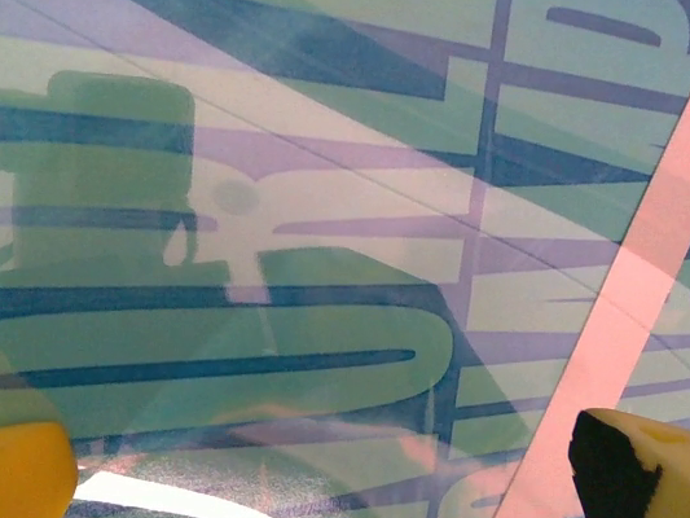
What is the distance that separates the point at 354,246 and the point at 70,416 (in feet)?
0.20

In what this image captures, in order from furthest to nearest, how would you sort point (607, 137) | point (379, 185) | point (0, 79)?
point (607, 137), point (379, 185), point (0, 79)

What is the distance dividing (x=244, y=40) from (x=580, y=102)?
80mm

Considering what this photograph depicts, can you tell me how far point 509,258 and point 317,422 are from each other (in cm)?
5.8

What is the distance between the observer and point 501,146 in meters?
0.11

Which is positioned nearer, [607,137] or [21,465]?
[21,465]

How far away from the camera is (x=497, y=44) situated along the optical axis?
108 millimetres

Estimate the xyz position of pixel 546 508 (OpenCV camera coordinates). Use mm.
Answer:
(57, 70, 147)

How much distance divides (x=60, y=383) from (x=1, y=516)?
21 millimetres

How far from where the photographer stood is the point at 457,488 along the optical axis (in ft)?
0.43

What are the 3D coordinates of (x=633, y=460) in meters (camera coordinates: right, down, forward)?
(0.043, 0.030, 0.079)

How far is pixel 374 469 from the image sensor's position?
0.12 m

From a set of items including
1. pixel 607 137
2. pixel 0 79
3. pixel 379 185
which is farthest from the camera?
pixel 607 137

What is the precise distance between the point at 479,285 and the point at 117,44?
0.09m

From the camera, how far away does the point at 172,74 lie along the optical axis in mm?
82

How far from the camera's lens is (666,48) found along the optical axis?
128 millimetres

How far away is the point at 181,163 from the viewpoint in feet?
0.28

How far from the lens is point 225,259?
0.09 metres

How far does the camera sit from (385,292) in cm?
10.9

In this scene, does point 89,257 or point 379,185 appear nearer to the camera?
point 89,257

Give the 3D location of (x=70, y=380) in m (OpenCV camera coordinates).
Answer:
(-0.048, 0.021, 0.086)

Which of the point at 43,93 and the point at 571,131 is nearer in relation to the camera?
the point at 43,93

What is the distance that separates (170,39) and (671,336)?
0.15 meters
